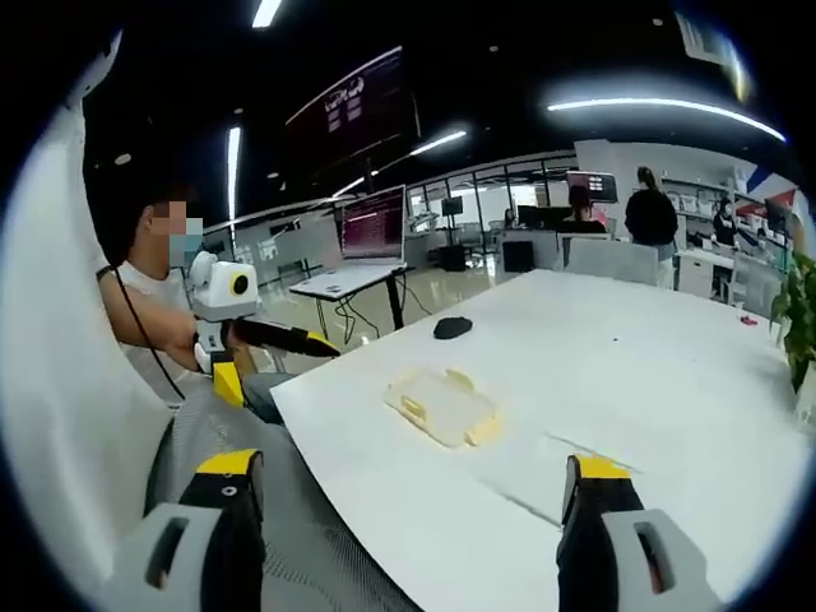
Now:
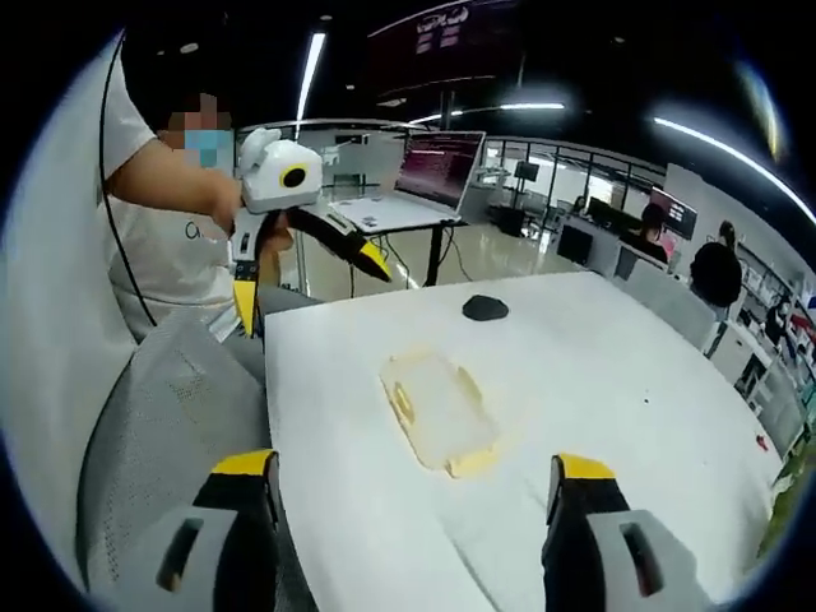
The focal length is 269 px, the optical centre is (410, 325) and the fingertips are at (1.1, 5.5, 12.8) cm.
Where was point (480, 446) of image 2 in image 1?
[483, 417]
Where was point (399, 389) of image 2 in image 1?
[406, 399]
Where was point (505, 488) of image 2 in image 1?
[519, 438]
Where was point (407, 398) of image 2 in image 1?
[415, 403]
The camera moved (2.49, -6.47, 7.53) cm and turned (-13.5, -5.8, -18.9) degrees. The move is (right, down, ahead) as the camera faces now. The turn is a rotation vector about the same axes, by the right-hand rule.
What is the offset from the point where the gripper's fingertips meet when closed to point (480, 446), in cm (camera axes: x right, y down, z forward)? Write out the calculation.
In image 1: (483, 417)
Lens distortion: small
Without the rotation = (483, 417) rotated by (13.5, 5.8, 18.9) degrees = (484, 375)
Parallax in y = 375 - 446 = -71 px
Pixels from centre = 375 - 325 = 50 px
Depth = (focal length · move down - pixels from centre · move ahead) / parallax = (269 · (-6.47) - 50 · 7.53) / (-71) = (-1740.43 - 376.5) / (-71) = -2116.93 / (-71) = 29.8 cm
Right of the camera ≈ 8.6 cm
Down from the camera ≈ 14.9 cm
From the fingertips = (right, down, depth) - fingertips = (8.6, 14.9, 29.8) - (1.1, 5.5, 12.8) = (7.5, 9.4, 17.0) cm
If I closed now, would that point be between the fingertips? no
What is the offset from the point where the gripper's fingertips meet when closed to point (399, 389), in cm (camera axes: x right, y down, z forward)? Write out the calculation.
In image 1: (406, 399)
Lens distortion: small
Without the rotation = (406, 399) rotated by (13.5, 5.8, 18.9) degrees = (420, 334)
Parallax in y = 334 - 389 = -55 px
Pixels from centre = 334 - 325 = 9 px
Depth = (focal length · move down - pixels from centre · move ahead) / parallax = (269 · (-6.47) - 9 · 7.53) / (-55) = (-1740.43 - 67.77) / (-55) = -1808.2 / (-55) = 32.9 cm
Right of the camera ≈ -1.3 cm
Down from the camera ≈ 8.0 cm
From the fingertips = (right, down, depth) - fingertips = (-1.3, 8.0, 32.9) - (1.1, 5.5, 12.8) = (-2.4, 2.5, 20.1) cm
If I closed now, would that point be between the fingertips? no
